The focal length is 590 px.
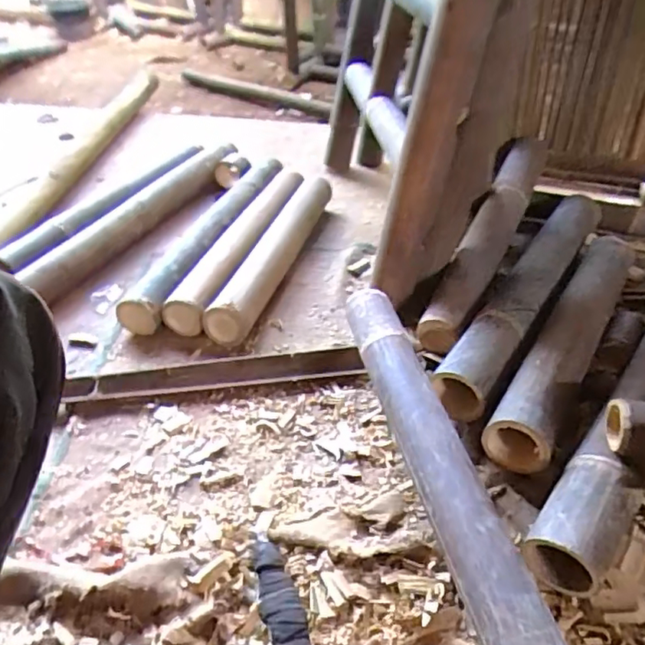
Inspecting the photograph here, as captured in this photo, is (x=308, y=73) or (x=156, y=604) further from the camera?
(x=308, y=73)

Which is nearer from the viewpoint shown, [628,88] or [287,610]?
[287,610]

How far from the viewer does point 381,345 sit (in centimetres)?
72.6

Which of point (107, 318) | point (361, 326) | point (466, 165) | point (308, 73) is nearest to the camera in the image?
point (361, 326)

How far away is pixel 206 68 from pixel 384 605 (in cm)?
227.8

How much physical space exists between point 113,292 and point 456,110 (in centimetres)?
64.2

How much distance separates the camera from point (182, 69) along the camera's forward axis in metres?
2.352

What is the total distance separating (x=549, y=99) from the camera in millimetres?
1212

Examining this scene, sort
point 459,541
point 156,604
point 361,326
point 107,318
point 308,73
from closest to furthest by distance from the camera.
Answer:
point 459,541 → point 156,604 → point 361,326 → point 107,318 → point 308,73

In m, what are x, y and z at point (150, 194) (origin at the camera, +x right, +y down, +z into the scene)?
(-0.370, -0.275, 1.277)

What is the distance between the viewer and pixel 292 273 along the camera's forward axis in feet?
3.624

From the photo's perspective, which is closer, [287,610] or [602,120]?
[287,610]

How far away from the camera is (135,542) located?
66.5 cm

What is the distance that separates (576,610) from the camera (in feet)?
1.936

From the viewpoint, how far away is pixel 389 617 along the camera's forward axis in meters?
0.592

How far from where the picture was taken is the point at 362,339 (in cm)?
77.5

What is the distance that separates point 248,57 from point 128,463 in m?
2.126

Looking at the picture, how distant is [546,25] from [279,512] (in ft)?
3.162

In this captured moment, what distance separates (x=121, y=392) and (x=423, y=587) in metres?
0.476

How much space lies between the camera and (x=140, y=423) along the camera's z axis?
0.805m

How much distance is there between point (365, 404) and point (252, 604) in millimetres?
310

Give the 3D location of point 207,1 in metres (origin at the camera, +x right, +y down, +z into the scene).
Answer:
(-0.502, -1.405, 2.600)

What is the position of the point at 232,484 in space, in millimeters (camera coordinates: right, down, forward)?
(-111, 199, 728)
